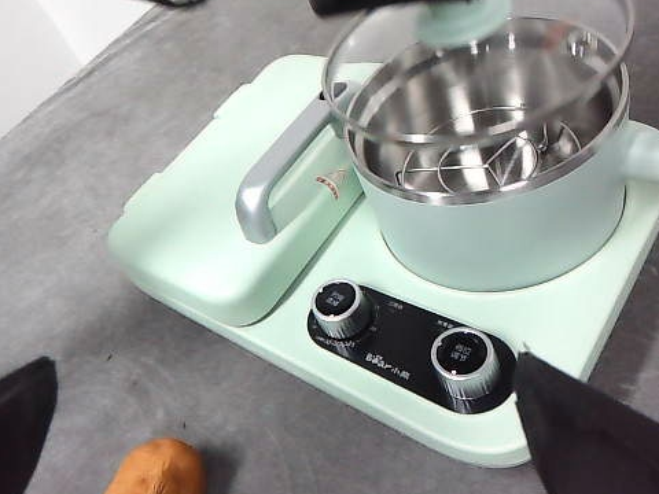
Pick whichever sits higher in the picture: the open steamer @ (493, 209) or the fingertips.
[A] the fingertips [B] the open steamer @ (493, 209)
[B]
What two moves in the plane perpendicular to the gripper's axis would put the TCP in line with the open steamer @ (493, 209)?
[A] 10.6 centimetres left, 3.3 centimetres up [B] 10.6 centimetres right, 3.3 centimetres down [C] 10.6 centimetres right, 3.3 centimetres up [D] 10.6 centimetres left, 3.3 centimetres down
[B]
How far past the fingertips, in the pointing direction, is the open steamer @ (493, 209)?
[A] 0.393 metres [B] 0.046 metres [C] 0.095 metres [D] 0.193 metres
[D]
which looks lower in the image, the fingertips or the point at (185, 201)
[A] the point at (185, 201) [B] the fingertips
[B]
